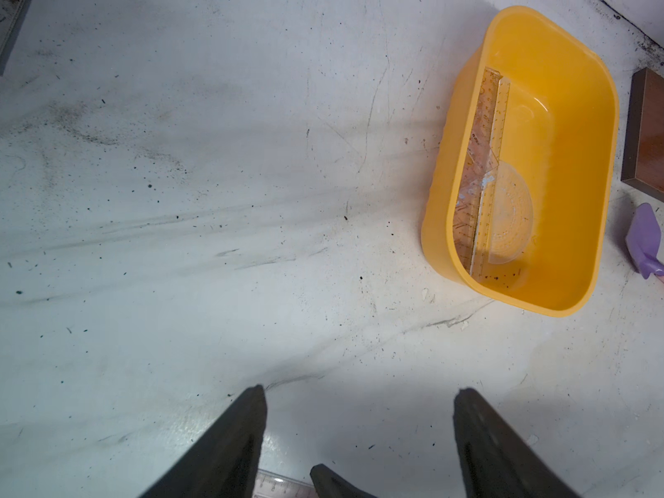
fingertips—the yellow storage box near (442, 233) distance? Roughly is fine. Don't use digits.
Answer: fifteen centimetres
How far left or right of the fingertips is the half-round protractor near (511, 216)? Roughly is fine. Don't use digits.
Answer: right by sixteen centimetres
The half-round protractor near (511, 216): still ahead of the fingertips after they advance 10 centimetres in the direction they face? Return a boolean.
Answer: true
